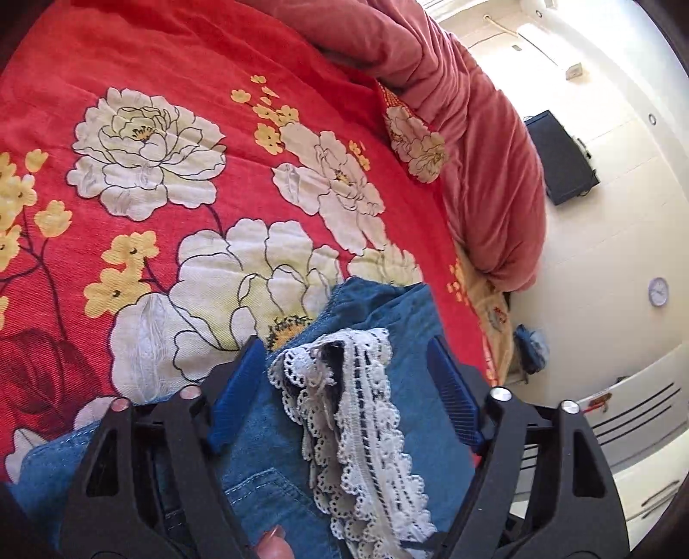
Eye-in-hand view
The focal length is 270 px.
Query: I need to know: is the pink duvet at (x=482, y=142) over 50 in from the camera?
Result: no
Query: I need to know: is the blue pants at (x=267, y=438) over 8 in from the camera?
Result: no
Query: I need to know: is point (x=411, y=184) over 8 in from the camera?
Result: yes
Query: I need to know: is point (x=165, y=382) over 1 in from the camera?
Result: yes
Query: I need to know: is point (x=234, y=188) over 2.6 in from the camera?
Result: yes
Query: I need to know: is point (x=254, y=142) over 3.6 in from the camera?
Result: yes
